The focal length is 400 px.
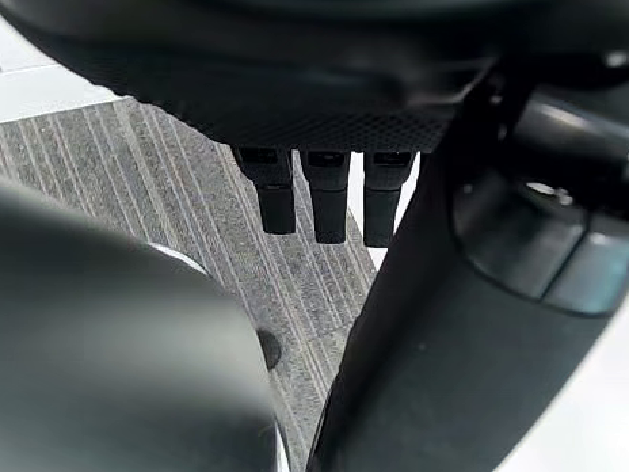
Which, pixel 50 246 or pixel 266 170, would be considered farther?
pixel 266 170

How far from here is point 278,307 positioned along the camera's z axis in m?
0.601

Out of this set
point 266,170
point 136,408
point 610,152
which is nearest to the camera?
point 610,152

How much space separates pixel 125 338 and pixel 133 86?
0.039m

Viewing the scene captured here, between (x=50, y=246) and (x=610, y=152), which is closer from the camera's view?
(x=610, y=152)

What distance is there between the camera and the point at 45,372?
0.186 feet

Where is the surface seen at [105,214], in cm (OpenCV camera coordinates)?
(-28.8, -2.8, 60.9)

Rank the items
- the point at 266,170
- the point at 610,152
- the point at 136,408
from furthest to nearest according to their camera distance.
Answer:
the point at 266,170 > the point at 136,408 > the point at 610,152

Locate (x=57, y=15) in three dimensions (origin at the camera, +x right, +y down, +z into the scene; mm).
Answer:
(-31, -27, 57)

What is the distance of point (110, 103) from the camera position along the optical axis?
2.104 ft

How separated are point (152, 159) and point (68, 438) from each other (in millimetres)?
629

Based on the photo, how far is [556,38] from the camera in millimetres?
44

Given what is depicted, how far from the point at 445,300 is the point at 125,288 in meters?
0.056

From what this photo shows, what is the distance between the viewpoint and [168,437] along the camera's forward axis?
2.56 inches

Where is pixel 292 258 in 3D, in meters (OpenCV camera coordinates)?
(-0.032, 0.033, 0.623)

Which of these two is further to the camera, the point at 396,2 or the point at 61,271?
the point at 61,271

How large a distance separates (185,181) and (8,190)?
0.582 m

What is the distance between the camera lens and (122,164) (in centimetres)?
62.7

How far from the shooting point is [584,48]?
4.4 centimetres

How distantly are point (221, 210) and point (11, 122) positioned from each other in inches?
11.83

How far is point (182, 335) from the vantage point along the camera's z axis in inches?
3.08

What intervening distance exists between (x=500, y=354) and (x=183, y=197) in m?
0.623

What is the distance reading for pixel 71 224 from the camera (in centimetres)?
7.5
